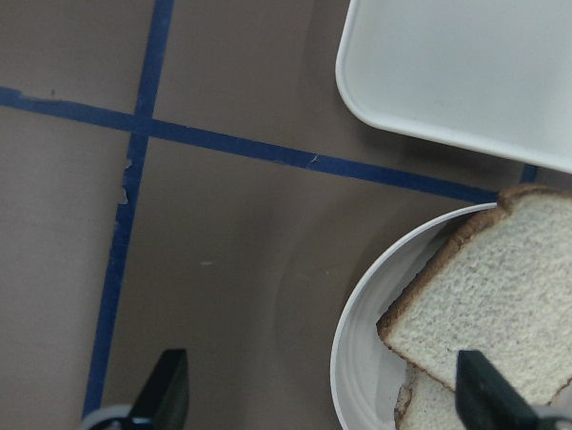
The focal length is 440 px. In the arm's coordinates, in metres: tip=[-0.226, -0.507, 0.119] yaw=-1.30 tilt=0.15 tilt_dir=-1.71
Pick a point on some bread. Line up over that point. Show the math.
Bread: pixel (501, 292)
Spot straight below the gripper: (280, 265)
Error right in the image: about 0.122 m
Error up in the image: about -0.012 m
Image right, in the arm's axes = (cos(yaw), sin(yaw)) = (cos(-1.30), sin(-1.30)) = (0.267, -0.964)
Image up, in the arm's axes = (-sin(yaw), cos(yaw)) = (0.964, 0.267)
Move = error right * image right + error up * image up = 0.122 * (0.267, -0.964) + (-0.012) * (0.964, 0.267) = (0.021, -0.121) m
New position = tip + move = (-0.226, -0.507) + (0.021, -0.121) = (-0.205, -0.628) m
Length of the move = sqrt(0.021^2 + (-0.121)^2) = 0.123 m
Lined up to begin with (within 0.02 m)? 0.123 >= 0.02, so no
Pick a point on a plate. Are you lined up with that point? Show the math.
Plate: pixel (456, 58)
Spot straight below the gripper: (280, 265)
Error right in the image: about 0.105 m
Error up in the image: about 0.121 m
Image right, in the arm's axes = (cos(yaw), sin(yaw)) = (cos(-1.30), sin(-1.30)) = (0.267, -0.964)
Image up, in the arm's axes = (-sin(yaw), cos(yaw)) = (0.964, 0.267)
Move = error right * image right + error up * image up = 0.105 * (0.267, -0.964) + 0.121 * (0.964, 0.267) = (0.145, -0.069) m
New position = tip + move = (-0.226, -0.507) + (0.145, -0.069) = (-0.081, -0.576) m
Length of the move = sqrt(0.145^2 + (-0.069)^2) = 0.161 m
Lined up (within 0.02 m)? 0.161 >= 0.02, so no
